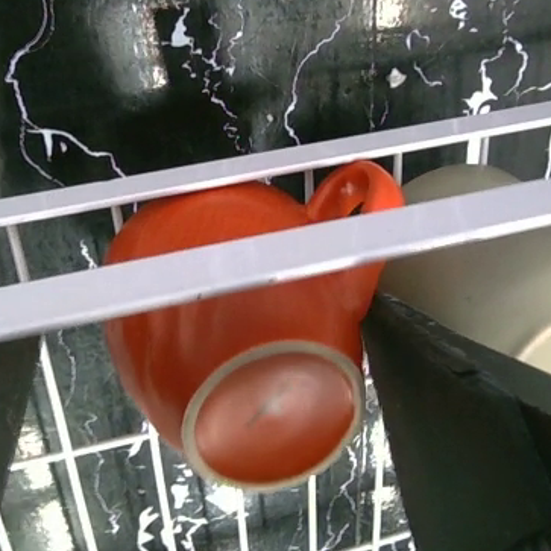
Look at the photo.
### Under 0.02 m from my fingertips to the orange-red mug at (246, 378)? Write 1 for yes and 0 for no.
0

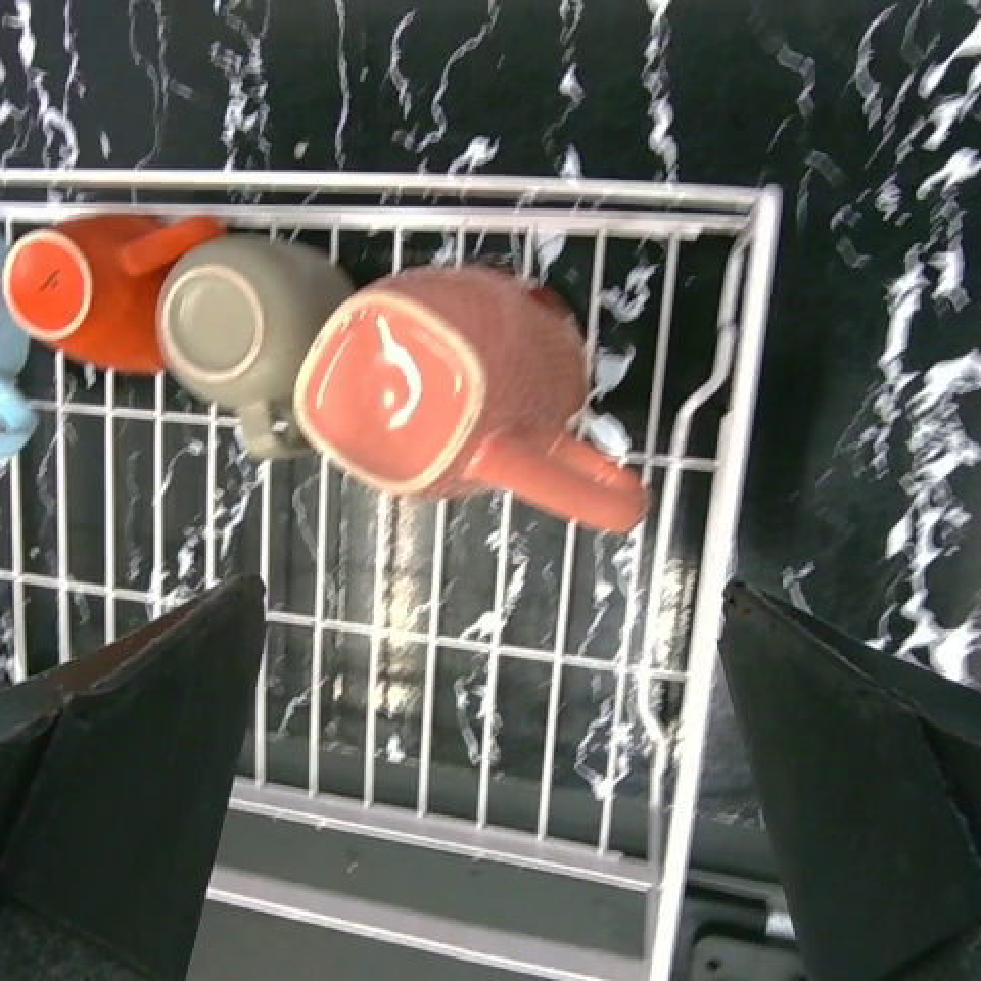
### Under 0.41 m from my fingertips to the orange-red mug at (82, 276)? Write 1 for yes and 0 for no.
1

